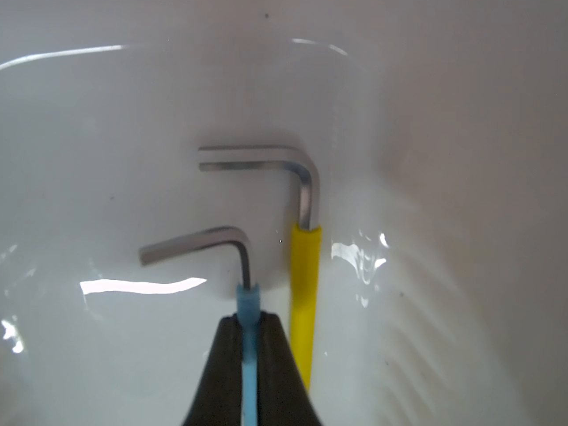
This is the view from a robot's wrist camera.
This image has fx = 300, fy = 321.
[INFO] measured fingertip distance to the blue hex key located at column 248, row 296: 0.017 m
